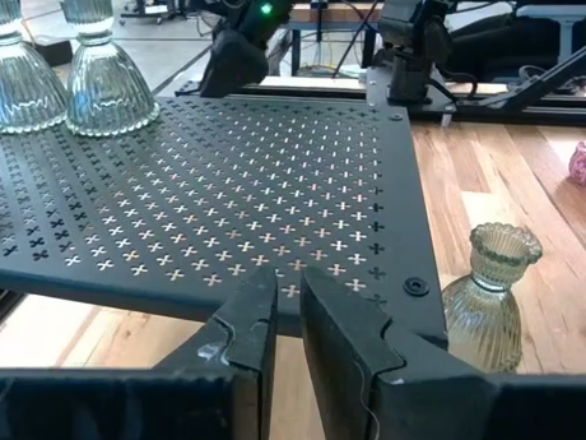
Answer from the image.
<question>Give the depth of the surface at 56,338 relative to the camera. Reply in plain English.</question>
<answer>29.5 centimetres or so.</answer>
<question>Figure out whether the surface at 232,271 or the surface at 418,421 is nearer the camera. Reply in plain English.</question>
<answer>Looks like the surface at 418,421.</answer>
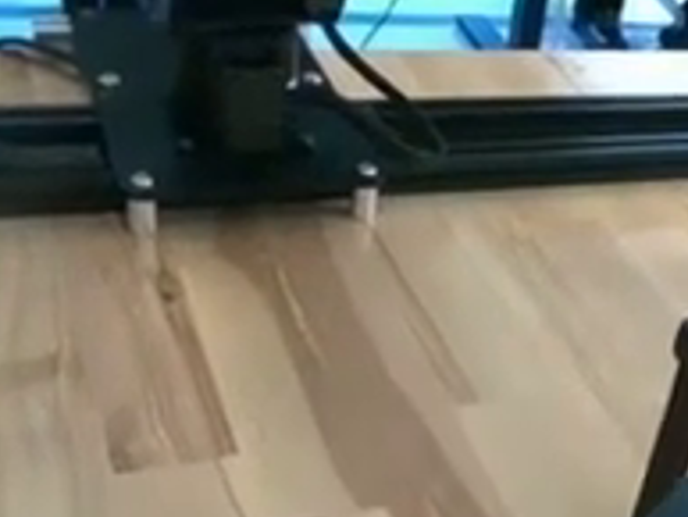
<question>Give the depth of the surface at 529,44 relative to the camera. Reply in plain English.</question>
<answer>277.3 centimetres or so.</answer>
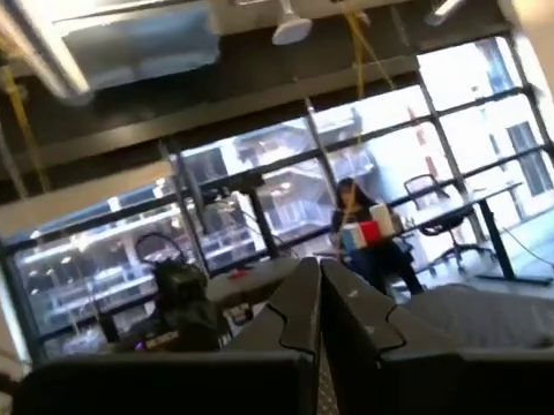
<question>Give the depth of the surface at 30,111 relative to the camera. Reply in plain English.</question>
<answer>333.2 centimetres or so.</answer>
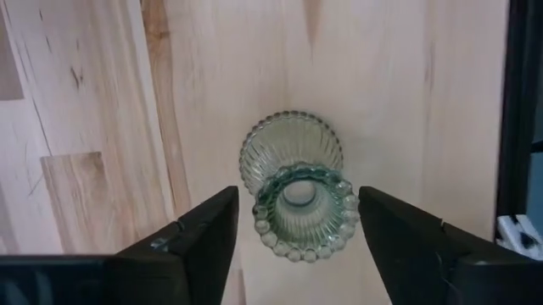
<question>Give the depth of the surface at 181,107 relative to the camera. Reply in plain English.</question>
<answer>18.5 centimetres or so.</answer>
